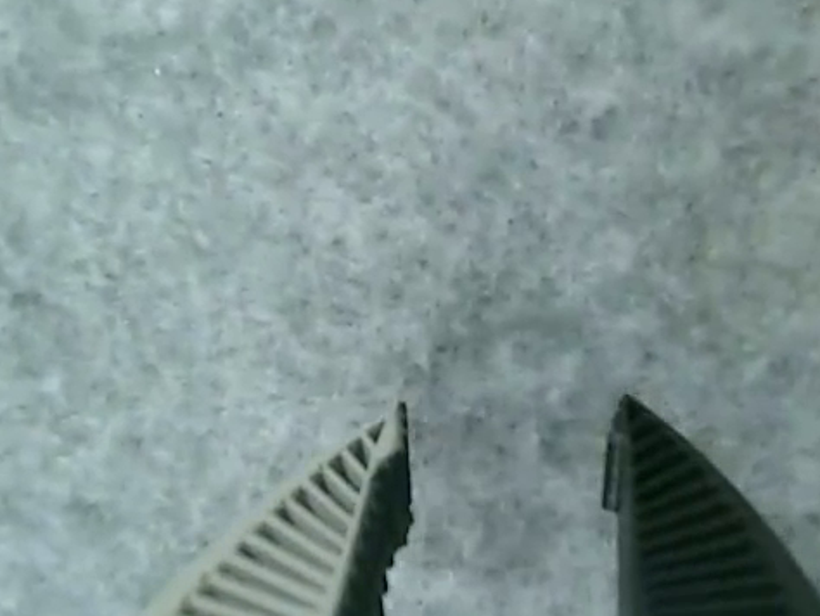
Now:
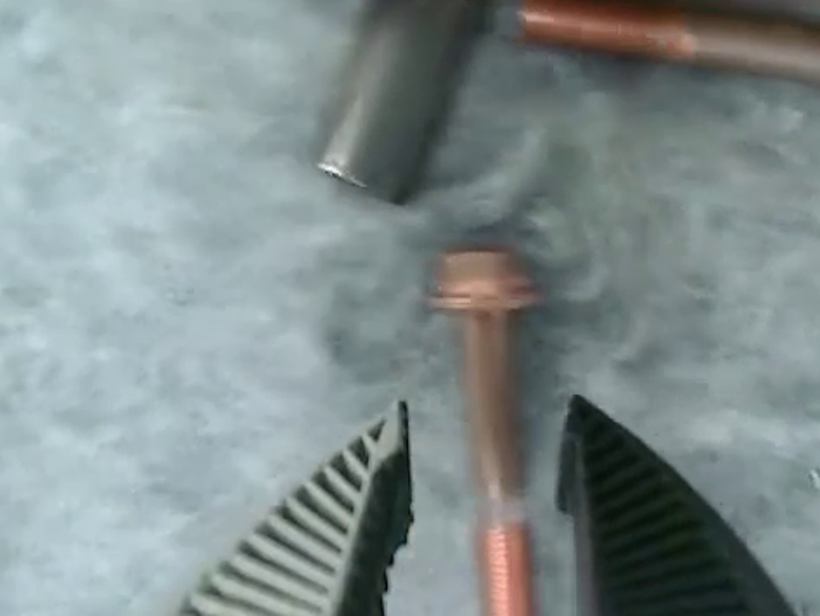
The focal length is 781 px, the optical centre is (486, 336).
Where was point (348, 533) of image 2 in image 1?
on the gripper
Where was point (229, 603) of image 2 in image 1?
on the gripper
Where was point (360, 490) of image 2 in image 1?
on the gripper
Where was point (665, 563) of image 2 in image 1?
on the gripper
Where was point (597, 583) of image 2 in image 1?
on the gripper
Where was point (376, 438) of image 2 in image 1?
on the gripper
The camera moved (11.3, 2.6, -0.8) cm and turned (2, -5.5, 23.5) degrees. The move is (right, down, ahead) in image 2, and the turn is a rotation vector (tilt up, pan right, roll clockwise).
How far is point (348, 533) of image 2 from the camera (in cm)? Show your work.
In image 1: it moves with the camera, so can't triangulate
Estimated depth ≈ 10.0 cm
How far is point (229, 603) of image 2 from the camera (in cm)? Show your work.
In image 1: it moves with the camera, so can't triangulate
Estimated depth ≈ 8.8 cm
